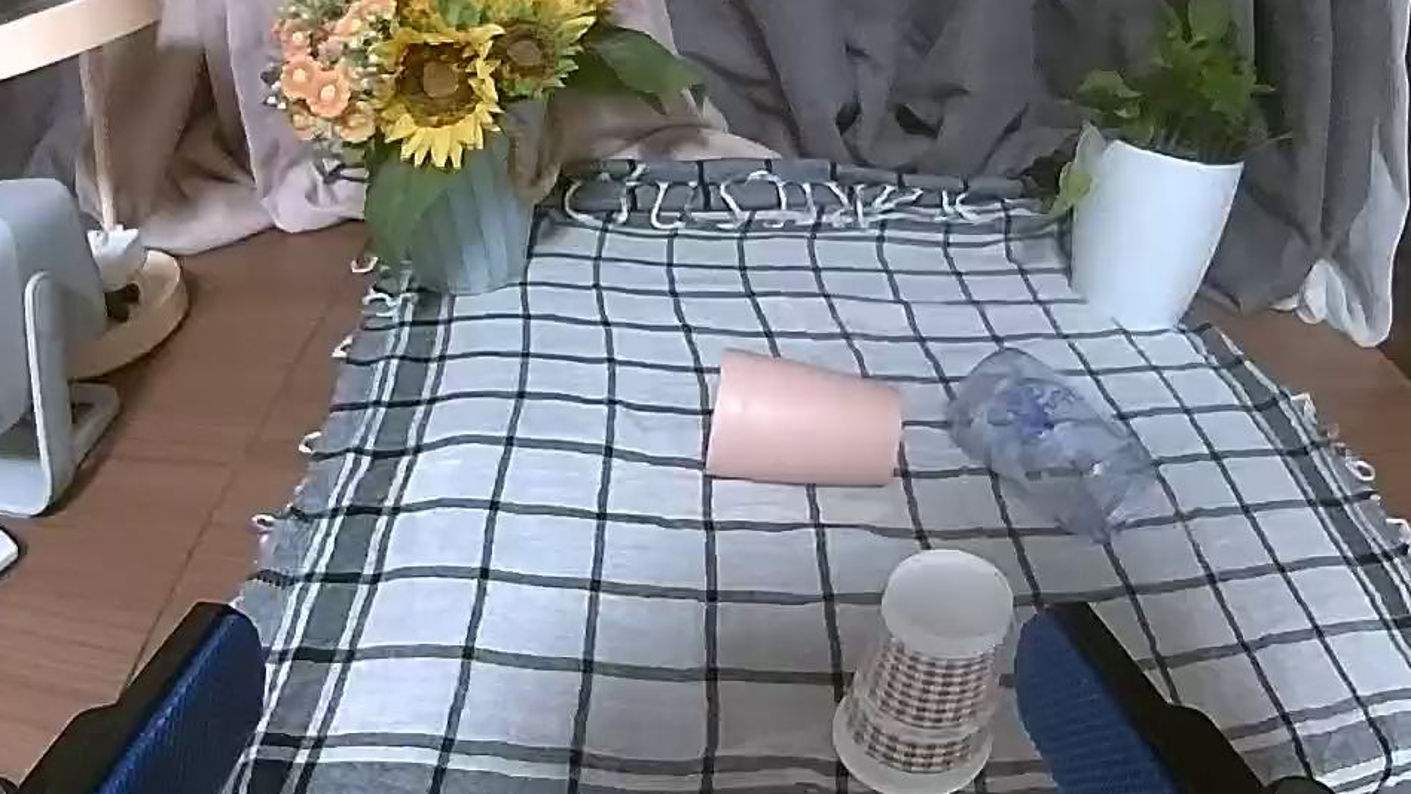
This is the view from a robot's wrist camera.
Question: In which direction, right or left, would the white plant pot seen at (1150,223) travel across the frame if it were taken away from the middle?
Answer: Right.

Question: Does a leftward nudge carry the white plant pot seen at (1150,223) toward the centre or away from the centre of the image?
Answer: Toward the centre.

